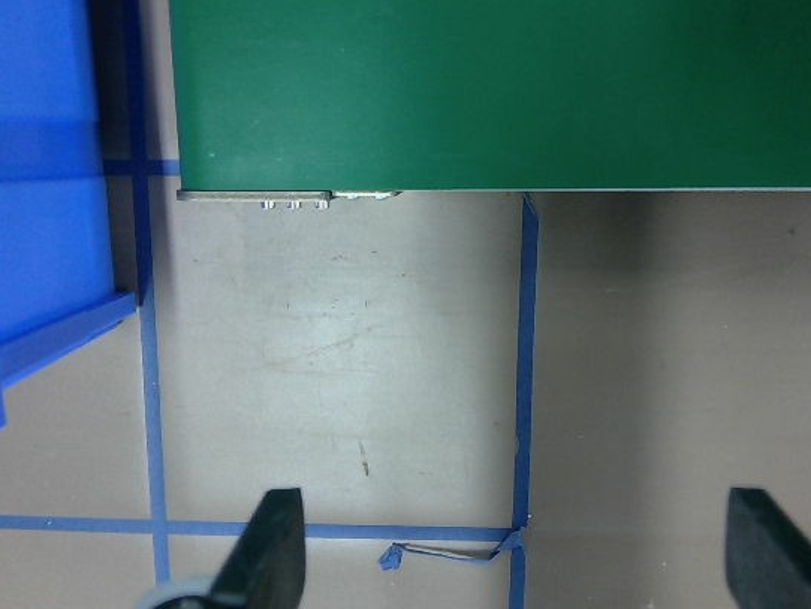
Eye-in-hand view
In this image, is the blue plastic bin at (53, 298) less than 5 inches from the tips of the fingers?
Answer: nope
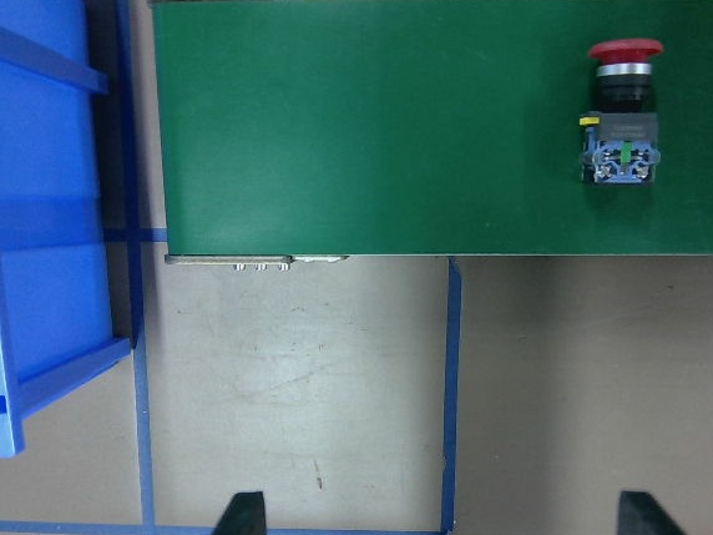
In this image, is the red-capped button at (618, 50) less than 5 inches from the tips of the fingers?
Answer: nope
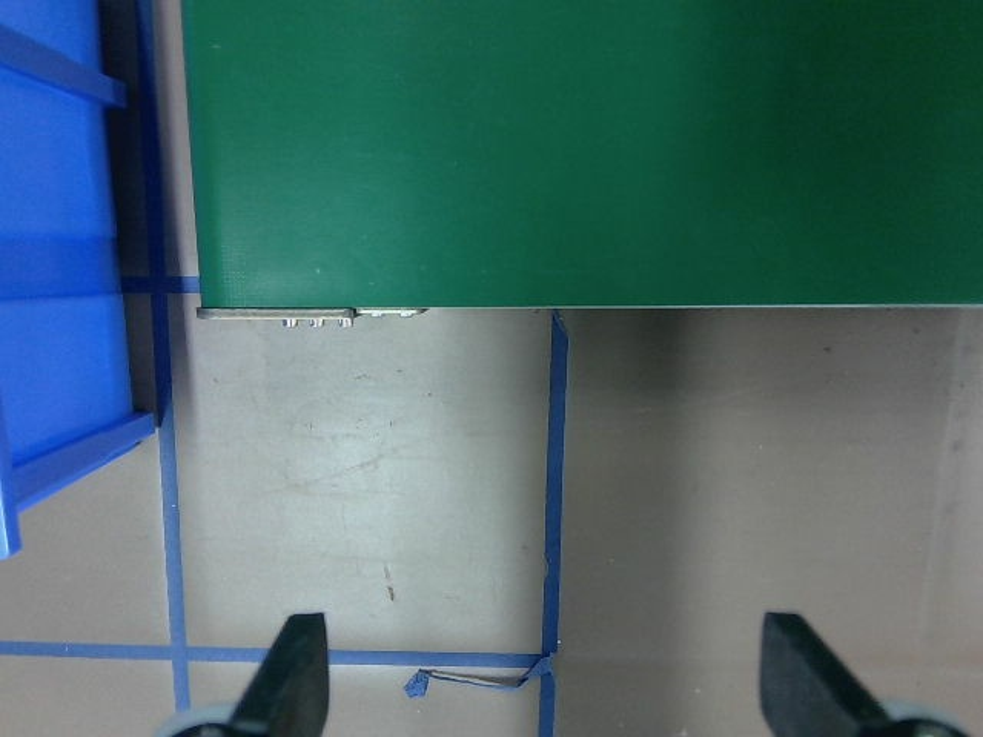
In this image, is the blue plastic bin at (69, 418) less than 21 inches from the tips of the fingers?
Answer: yep
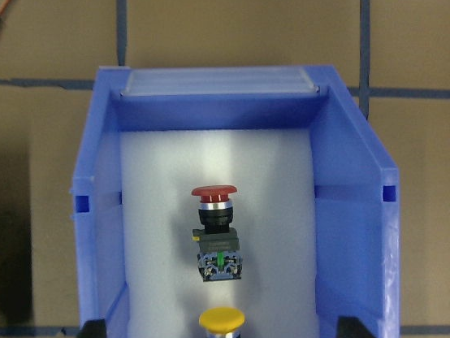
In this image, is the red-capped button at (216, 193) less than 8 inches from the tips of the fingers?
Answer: yep
